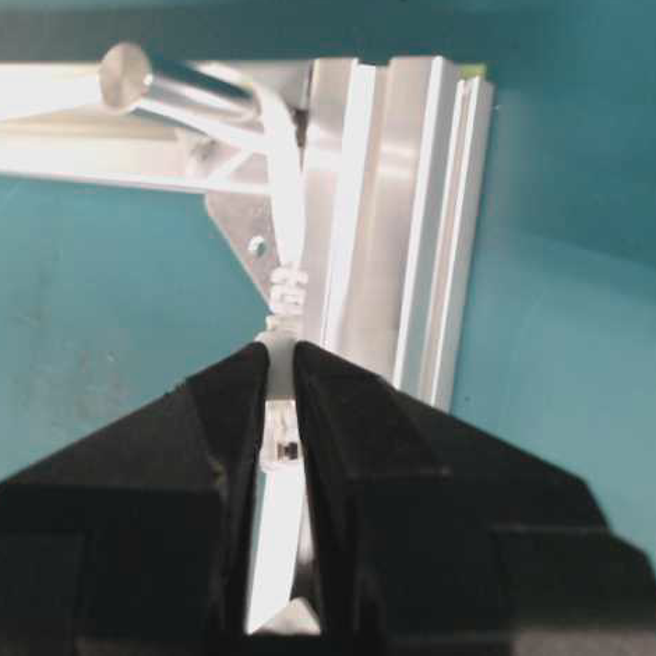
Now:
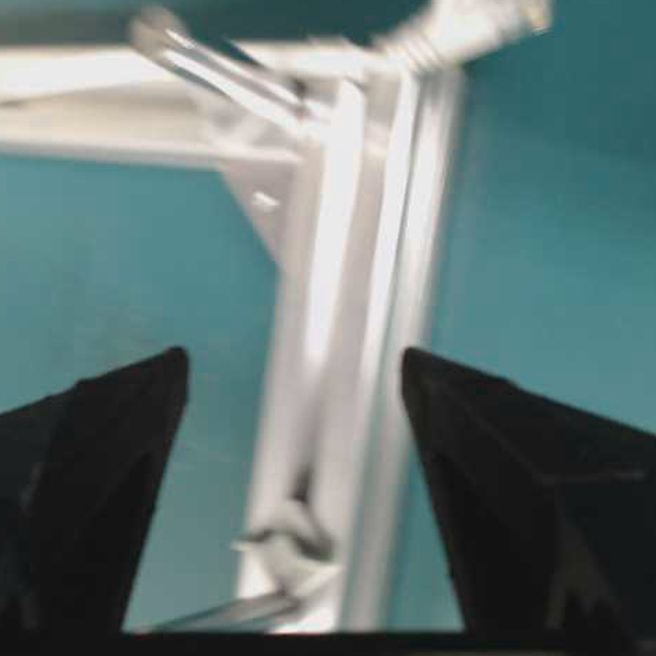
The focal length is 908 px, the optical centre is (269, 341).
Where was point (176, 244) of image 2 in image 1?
[152, 274]
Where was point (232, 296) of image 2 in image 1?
[220, 337]
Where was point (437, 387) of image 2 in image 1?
on the gripper
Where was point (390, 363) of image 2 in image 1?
hidden
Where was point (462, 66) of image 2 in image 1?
[485, 73]
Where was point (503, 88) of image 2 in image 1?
[536, 100]
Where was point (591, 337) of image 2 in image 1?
[651, 404]
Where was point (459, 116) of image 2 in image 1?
[484, 134]
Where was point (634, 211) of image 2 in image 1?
out of view
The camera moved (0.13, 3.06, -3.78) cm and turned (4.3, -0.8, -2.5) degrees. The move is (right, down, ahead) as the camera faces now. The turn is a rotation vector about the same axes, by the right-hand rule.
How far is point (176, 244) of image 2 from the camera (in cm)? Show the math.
In image 1: (152, 274)
Lens distortion: small
Corrected for the turn = (152, 274) rotated by (-4.3, 0.8, 2.5) degrees = (167, 338)
Disparity in y = 338 - 244 = 94 px
Pixels from centre = 338 - 341 = -3 px
Depth = (focal length * move down - pixels from centre * move ahead) / disparity = (908 * 3.06 - (-3) * (-3.78)) / 94 = (2778.48 - 11.34) / 94 = 2767.14 / 94 = 29.4 cm
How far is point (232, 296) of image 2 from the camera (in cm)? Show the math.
In image 1: (220, 337)
Lens distortion: small
Corrected for the turn = (220, 337) rotated by (-4.3, 0.8, 2.5) degrees = (231, 403)
Disparity in y = 403 - 296 = 107 px
Pixels from centre = 403 - 341 = 62 px
Depth = (focal length * move down - pixels from centre * move ahead) / disparity = (908 * 3.06 - 62 * (-3.78)) / 107 = (2778.48 - (-234.36)) / 107 = 3012.84 / 107 = 28.2 cm
